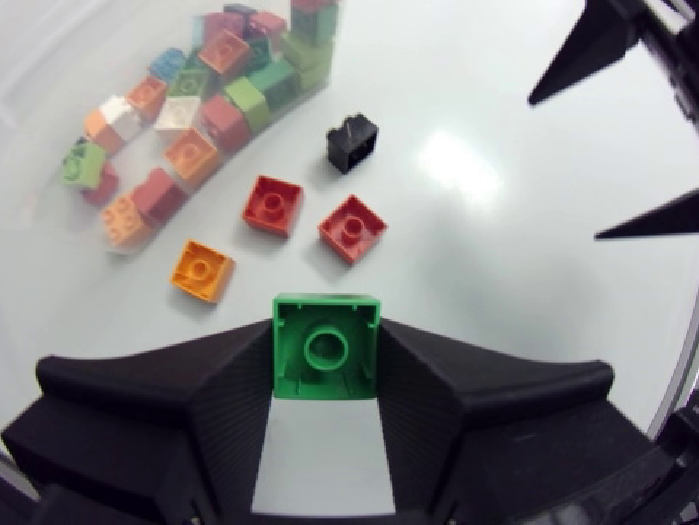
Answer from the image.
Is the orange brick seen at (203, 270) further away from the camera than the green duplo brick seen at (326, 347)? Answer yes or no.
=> Yes.
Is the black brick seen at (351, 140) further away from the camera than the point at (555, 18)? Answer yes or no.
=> No.
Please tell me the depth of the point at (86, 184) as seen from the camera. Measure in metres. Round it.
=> Around 0.12 metres.
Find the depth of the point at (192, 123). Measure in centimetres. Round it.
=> Around 16 centimetres.
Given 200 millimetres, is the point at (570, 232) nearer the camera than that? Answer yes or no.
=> No.
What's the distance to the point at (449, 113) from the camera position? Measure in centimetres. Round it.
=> Around 25 centimetres.
